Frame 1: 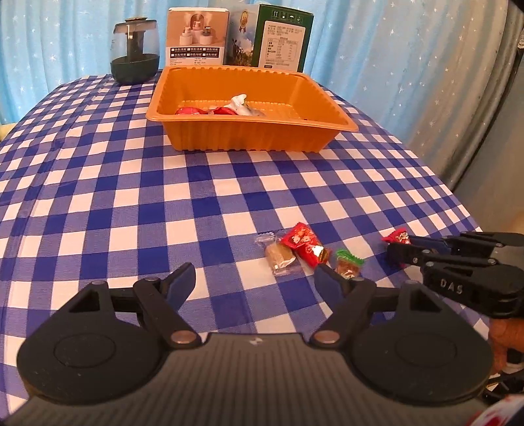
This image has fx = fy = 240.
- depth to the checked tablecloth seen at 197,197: 9.9 inches.
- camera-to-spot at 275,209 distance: 10.1 inches.
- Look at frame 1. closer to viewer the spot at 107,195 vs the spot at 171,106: The spot at 107,195.
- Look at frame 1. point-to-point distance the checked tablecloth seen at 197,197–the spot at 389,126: 38.7 inches.
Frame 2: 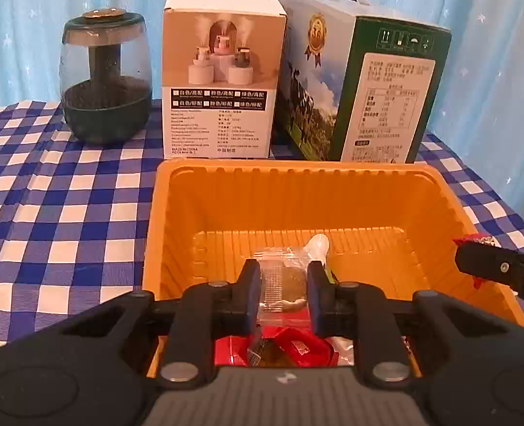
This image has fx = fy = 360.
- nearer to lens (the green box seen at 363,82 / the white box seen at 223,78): The green box.
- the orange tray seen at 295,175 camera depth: 12.5 inches.
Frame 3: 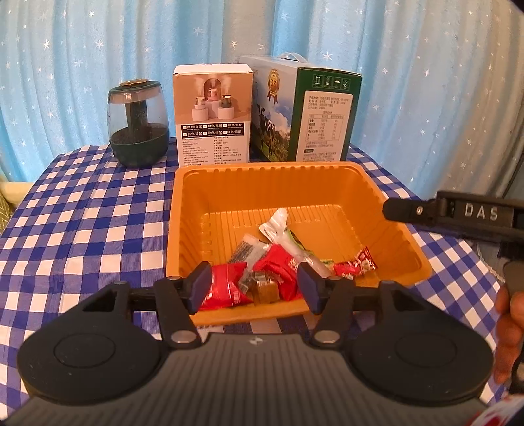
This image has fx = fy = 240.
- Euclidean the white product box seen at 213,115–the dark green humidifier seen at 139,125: 6.0 inches.
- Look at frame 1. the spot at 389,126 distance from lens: 35.8 inches.
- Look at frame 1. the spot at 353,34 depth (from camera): 25.5 inches.
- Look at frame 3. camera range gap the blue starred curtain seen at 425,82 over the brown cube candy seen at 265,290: 13.3 inches.
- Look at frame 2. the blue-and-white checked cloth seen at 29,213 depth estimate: 12.8 inches.
